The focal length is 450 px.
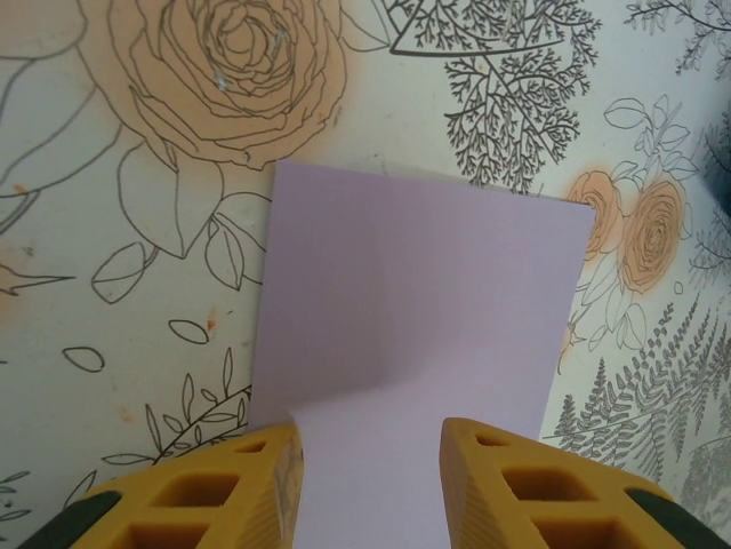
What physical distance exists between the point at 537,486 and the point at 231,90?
0.261 feet

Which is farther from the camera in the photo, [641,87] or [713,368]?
[713,368]

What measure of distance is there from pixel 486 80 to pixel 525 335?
2.72 inches

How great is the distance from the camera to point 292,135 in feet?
0.254

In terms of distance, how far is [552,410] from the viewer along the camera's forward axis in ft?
0.478

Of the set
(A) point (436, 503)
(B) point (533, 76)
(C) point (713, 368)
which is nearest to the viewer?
(B) point (533, 76)

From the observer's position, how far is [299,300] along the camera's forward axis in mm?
86

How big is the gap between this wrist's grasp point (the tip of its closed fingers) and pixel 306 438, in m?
0.014

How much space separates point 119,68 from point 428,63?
55mm

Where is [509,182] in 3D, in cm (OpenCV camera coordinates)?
(3.6, -2.2, 10.9)

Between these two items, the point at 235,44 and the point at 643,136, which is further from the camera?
the point at 643,136

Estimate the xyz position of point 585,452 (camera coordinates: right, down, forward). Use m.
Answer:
(0.084, 0.066, 0.166)

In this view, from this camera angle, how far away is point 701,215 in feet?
0.550

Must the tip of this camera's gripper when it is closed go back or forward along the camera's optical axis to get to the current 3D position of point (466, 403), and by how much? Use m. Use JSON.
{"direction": "forward", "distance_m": 0.027}

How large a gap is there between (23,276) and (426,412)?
8.8 cm

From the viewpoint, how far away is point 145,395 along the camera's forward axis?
7.5 centimetres

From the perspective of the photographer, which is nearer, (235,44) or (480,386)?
(235,44)

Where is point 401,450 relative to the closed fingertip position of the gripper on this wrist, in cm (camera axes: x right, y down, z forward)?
(0.8, 0.9, 1.8)

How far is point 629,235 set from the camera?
0.473ft

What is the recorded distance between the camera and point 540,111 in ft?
0.354

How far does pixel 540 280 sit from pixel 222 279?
87 mm

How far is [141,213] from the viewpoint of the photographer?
0.068 meters

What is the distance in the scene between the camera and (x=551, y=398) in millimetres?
144

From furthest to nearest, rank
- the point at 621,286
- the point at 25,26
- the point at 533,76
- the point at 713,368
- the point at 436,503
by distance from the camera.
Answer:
the point at 713,368
the point at 621,286
the point at 436,503
the point at 533,76
the point at 25,26

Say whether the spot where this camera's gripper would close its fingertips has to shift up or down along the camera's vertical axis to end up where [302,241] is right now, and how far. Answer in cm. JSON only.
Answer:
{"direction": "up", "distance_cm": 4.1}

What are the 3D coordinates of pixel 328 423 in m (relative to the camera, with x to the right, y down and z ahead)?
(-0.007, 0.032, 0.098)

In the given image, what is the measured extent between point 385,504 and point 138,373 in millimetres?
73
